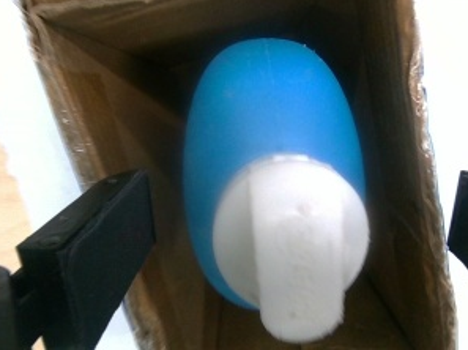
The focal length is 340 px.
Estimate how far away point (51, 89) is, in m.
0.089
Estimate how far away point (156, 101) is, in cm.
17.8
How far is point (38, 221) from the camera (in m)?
0.271
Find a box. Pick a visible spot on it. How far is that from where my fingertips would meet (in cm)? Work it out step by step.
Where the fingertips would meet: at (295, 184), depth ≈ 11.4 cm
Box: at (130, 29), depth ≈ 11.4 cm
Ahead = object depth - fingertip depth = 11.4 - 11.4 = 0.0 cm
Right of the fingertips ≈ -5.5 cm
Down from the fingertips ≈ -5.2 cm
Total distance = √(ahead² + right² + down²) = √(0.0² + (-5.5)² + (-5.2)²) = 7.6 cm
